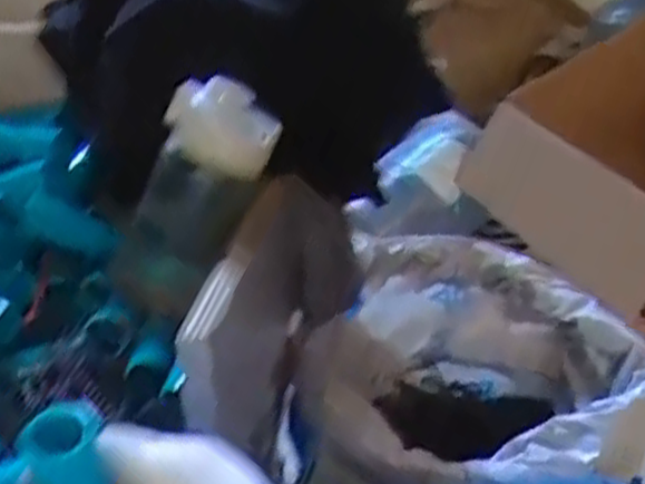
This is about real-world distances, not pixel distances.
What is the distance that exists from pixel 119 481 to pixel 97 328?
0.740 ft

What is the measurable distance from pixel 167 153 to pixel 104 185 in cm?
16.2

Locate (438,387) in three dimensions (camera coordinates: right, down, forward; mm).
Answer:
(148, 186, 1131)

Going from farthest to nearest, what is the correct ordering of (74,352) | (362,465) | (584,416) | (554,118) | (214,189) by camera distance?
(554,118) > (584,416) > (362,465) > (214,189) > (74,352)

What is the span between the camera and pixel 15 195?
63.5cm

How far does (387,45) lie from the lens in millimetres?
696

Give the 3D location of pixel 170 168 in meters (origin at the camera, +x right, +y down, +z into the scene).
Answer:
(-0.104, -0.050, 0.597)

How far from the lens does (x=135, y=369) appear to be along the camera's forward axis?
21.63 inches

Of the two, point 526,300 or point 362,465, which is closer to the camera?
point 362,465

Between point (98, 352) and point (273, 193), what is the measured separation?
0.16 meters

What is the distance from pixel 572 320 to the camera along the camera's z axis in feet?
3.05

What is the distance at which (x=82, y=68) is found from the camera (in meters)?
0.69

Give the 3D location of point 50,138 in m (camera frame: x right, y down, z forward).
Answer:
(-0.225, -0.085, 0.720)

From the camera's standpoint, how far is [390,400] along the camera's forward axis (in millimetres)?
1072

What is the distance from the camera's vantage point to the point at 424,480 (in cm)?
70.5

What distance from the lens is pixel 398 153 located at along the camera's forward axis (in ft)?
7.34

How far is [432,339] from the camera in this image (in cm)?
109.9

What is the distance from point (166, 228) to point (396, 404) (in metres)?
0.53

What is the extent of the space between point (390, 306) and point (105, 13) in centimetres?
52.7

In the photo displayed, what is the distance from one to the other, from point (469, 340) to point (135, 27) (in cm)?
60.6

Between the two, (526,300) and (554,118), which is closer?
(526,300)

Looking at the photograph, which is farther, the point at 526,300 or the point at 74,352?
the point at 526,300

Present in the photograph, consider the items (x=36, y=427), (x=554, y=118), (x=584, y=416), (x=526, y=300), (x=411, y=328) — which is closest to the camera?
(x=36, y=427)
